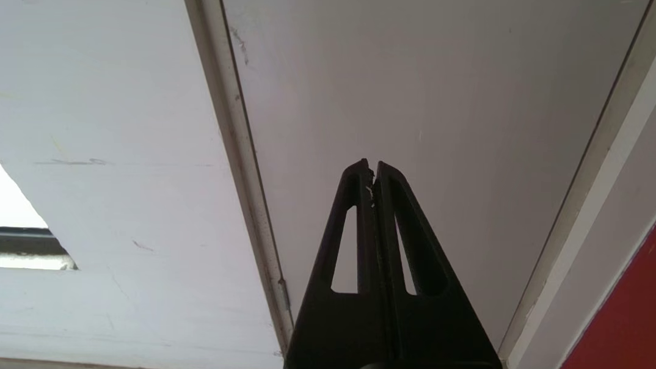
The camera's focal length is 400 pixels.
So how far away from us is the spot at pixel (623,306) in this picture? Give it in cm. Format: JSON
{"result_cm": 66.3}
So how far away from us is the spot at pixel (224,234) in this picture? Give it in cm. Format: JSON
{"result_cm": 73.6}
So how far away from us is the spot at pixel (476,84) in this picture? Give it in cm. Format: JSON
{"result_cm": 53.2}
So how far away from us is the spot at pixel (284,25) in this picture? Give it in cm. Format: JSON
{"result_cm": 51.3}
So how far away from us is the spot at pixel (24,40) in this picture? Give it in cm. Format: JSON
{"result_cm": 53.4}
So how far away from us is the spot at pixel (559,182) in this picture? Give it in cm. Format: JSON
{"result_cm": 61.6}
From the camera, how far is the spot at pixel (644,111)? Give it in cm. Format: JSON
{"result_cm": 49.8}
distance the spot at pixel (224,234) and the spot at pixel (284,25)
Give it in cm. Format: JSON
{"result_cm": 39.4}
